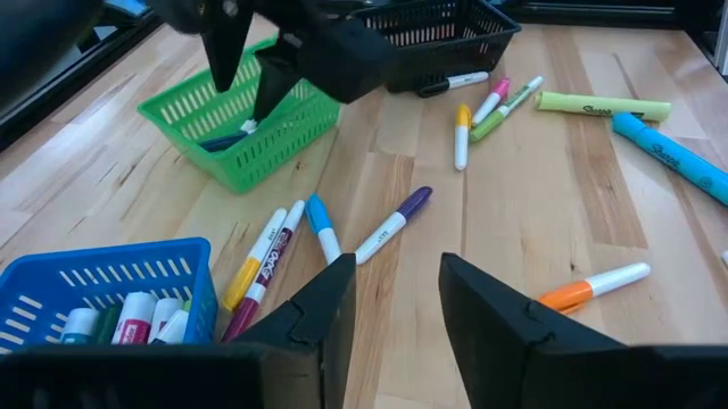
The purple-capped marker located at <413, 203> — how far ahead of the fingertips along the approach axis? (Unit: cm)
17 cm.

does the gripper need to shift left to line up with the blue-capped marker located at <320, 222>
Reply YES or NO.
YES.

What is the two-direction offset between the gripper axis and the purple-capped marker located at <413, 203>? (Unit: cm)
3 cm right, 4 cm down.

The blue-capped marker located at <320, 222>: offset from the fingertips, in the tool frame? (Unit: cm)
5 cm left, 5 cm down, 16 cm forward.

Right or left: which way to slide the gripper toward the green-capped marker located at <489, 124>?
Right.

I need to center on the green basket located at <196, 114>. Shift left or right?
Left.

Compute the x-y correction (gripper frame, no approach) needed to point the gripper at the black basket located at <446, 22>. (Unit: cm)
9 cm right, 12 cm up.

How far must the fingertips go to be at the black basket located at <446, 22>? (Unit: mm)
444 mm.

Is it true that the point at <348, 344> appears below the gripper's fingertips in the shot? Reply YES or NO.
YES.

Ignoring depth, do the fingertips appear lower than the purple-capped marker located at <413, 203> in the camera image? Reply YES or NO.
YES.

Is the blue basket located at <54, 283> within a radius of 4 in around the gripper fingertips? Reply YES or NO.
NO.

